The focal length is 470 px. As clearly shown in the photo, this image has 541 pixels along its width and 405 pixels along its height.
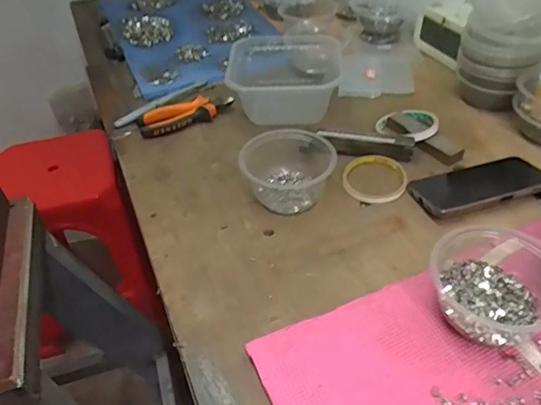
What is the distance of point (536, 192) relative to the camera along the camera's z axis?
0.561 m

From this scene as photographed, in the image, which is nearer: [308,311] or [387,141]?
[308,311]

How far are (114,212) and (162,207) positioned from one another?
0.464 metres

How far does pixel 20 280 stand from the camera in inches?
22.19

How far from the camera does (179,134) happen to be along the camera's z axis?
2.292 ft

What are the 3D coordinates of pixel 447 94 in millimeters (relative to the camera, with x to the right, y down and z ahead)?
(283, -172, 752)

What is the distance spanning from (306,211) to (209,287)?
15.2 centimetres

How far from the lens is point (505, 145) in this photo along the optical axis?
65.2 cm

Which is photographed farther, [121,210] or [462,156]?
[121,210]

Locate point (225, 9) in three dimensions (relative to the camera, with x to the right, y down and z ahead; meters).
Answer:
(-0.093, -0.404, 0.989)

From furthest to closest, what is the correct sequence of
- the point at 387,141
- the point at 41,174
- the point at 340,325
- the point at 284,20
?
the point at 41,174, the point at 284,20, the point at 387,141, the point at 340,325

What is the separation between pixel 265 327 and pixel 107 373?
0.731m

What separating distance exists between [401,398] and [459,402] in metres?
0.047

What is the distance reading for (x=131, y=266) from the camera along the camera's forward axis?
1088 mm

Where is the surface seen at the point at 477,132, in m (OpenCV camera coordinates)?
(0.299, -0.102, 0.683)

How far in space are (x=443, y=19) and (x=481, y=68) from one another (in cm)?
17.2

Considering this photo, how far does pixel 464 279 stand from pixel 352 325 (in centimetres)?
11.6

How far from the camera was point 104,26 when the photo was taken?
2.974 ft

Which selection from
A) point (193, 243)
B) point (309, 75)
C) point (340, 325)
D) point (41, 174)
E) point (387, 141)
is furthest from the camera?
point (41, 174)

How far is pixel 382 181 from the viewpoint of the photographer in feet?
1.979

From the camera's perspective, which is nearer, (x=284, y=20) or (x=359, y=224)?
(x=359, y=224)

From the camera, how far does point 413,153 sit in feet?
2.073

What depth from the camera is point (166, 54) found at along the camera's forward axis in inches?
34.36
